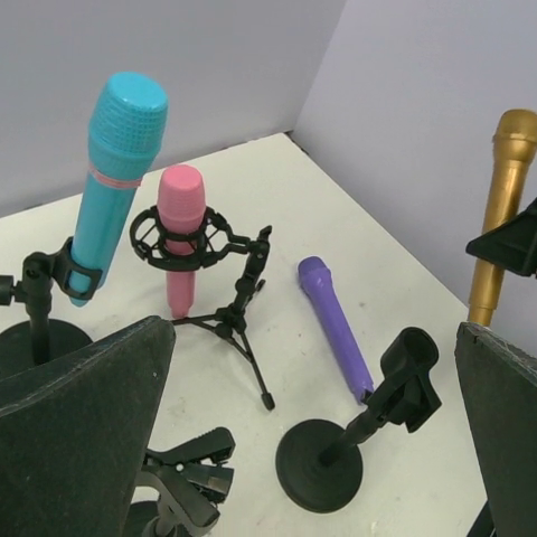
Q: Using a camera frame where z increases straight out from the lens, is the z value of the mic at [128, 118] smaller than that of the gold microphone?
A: yes
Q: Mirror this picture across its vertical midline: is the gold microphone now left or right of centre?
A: left
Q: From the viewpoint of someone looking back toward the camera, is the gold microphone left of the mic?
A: yes
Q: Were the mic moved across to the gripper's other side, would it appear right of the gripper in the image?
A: yes
